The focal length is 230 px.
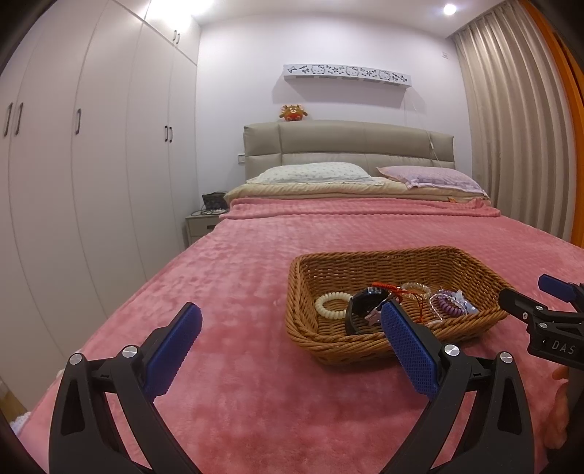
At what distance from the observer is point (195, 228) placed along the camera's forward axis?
5.471ft

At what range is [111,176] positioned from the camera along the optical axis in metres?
0.843

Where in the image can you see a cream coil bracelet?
(329,306)

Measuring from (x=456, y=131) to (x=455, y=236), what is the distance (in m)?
1.937

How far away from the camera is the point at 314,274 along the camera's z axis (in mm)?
328

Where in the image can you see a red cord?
(386, 287)

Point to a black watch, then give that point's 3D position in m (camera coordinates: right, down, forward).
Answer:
(359, 309), at (0.073, 0.074, 0.228)

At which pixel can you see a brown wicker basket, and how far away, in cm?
(303, 328), 18.0 cm

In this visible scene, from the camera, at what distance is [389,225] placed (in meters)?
0.742

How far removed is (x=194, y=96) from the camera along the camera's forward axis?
1640 mm

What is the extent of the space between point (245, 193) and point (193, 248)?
0.637 metres

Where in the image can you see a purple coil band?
[450,306]

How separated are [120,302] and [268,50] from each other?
7.529 feet

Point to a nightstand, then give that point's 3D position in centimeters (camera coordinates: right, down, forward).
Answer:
(199, 226), at (-73.2, -11.8, 166.3)

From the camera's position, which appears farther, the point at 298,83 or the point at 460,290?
the point at 298,83

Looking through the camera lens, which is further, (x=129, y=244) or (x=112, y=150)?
(x=129, y=244)

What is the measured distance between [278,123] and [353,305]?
5.692 ft

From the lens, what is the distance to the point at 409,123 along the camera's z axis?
1684 millimetres

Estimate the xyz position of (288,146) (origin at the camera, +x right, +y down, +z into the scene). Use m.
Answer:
(-0.028, -0.732, 1.626)

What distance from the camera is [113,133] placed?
0.791 metres

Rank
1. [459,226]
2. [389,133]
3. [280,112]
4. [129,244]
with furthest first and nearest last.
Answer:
[280,112]
[389,133]
[129,244]
[459,226]

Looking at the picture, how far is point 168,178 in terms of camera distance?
4.600 feet

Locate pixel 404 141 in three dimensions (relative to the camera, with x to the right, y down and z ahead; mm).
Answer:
(934, -830, 1572)
